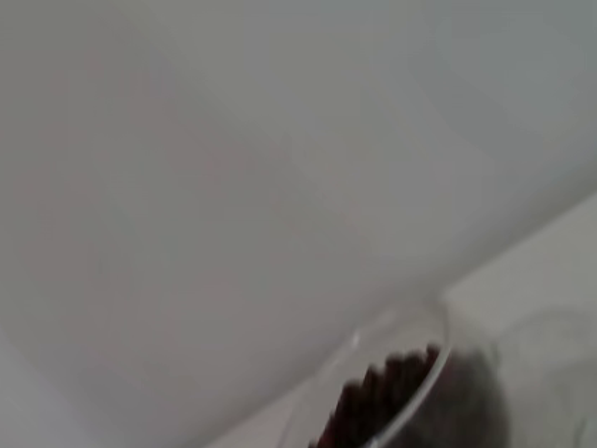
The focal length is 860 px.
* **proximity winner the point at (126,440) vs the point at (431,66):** The point at (431,66).
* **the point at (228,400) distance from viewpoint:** 61.0 centimetres.
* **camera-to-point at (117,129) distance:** 50.2 centimetres.
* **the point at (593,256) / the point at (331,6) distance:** 18.1 centimetres.
